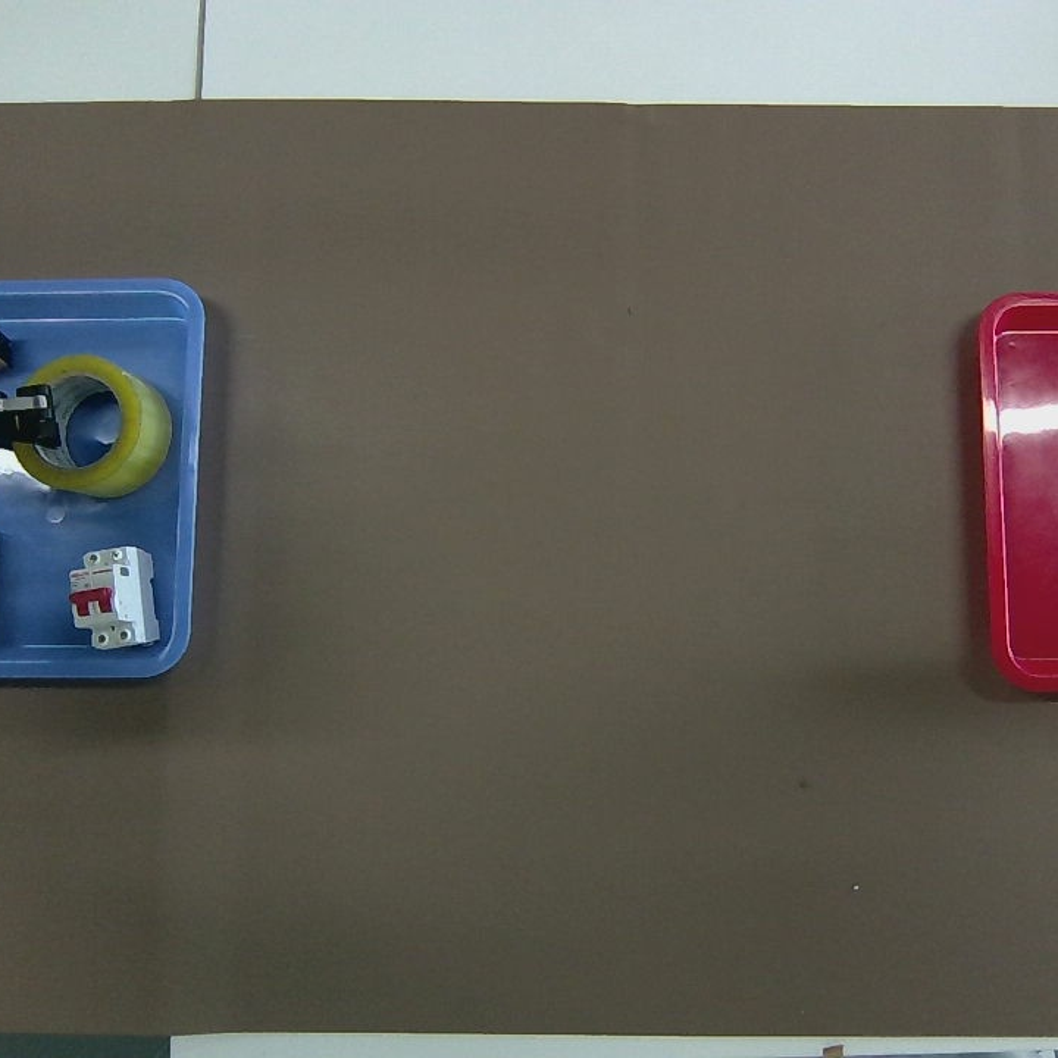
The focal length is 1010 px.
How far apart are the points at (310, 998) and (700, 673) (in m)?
0.411
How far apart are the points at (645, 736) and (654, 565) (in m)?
0.144
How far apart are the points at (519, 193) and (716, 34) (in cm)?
23.5
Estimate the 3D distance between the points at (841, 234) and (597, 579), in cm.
37.1
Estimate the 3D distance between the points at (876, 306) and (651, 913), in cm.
54.9
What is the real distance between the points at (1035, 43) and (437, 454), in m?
0.656
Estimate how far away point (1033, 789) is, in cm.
83.7
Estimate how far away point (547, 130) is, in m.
0.892
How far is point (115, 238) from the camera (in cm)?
88.4
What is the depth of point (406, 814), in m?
0.837
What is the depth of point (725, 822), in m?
0.832
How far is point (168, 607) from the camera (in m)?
0.830
